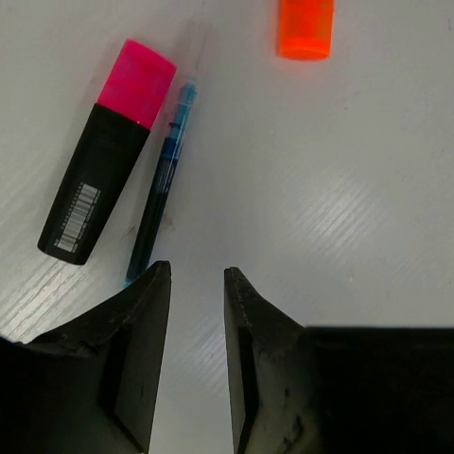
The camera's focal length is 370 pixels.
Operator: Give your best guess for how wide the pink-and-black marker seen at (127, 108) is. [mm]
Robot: 26 mm
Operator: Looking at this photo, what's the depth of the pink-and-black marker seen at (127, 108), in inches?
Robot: 6.5 in
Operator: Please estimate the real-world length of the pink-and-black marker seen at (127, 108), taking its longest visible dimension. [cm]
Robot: 10.4 cm
